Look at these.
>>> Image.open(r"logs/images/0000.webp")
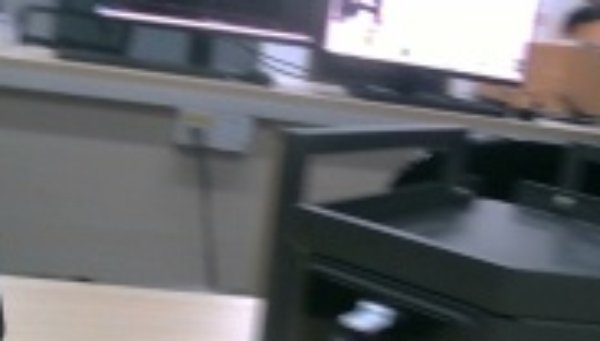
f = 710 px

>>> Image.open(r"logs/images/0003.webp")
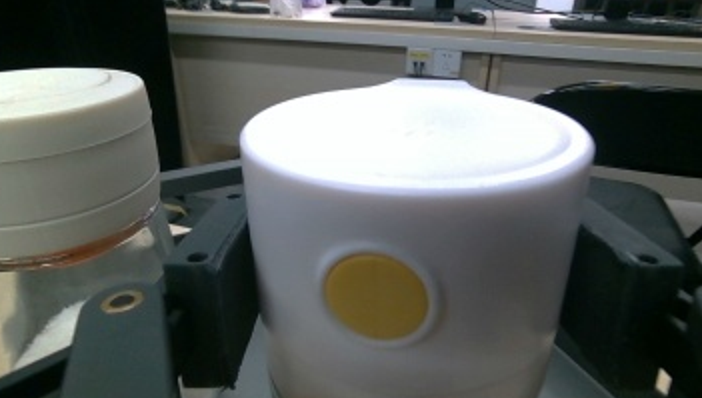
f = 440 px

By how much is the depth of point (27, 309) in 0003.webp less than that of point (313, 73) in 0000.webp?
2.03 m
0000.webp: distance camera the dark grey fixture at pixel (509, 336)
0.25 m
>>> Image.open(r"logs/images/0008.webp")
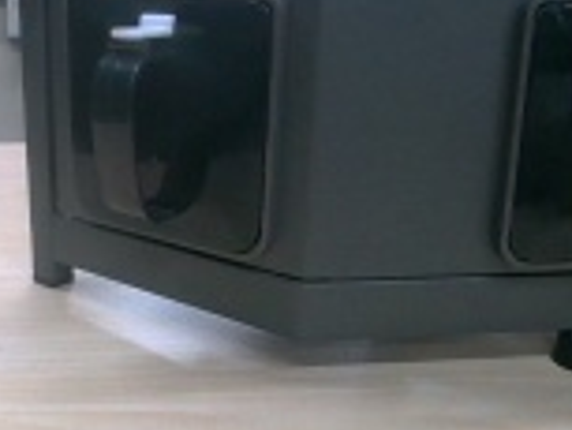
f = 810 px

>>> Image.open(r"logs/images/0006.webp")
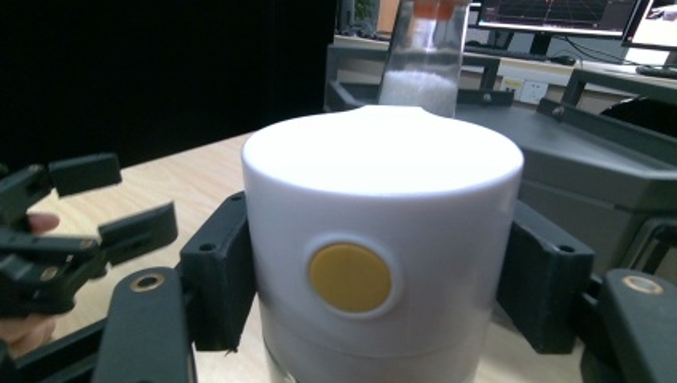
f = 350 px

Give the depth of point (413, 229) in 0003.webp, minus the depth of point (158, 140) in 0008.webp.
-0.12 m
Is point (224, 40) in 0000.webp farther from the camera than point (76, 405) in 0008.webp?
yes
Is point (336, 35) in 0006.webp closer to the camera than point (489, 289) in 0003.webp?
no
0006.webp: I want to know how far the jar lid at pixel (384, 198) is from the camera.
0.06 m
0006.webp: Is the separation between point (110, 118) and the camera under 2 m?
yes
